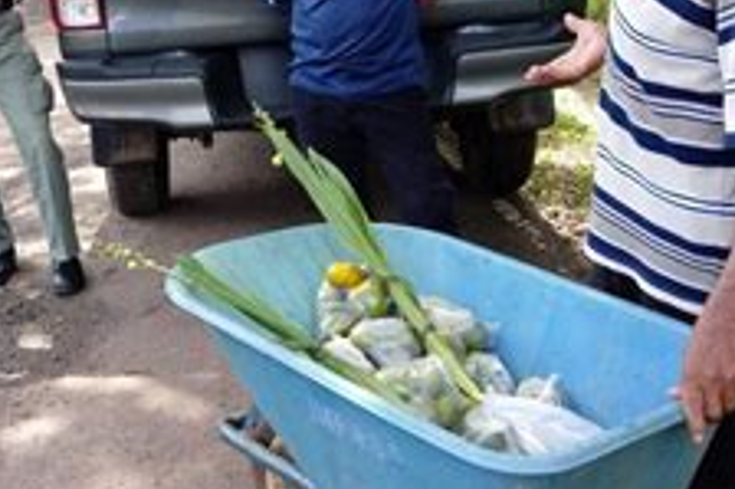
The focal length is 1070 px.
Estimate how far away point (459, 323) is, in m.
2.230
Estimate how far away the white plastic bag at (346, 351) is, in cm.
211.0
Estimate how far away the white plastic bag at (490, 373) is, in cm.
213.3
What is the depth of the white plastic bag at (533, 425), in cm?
189.2
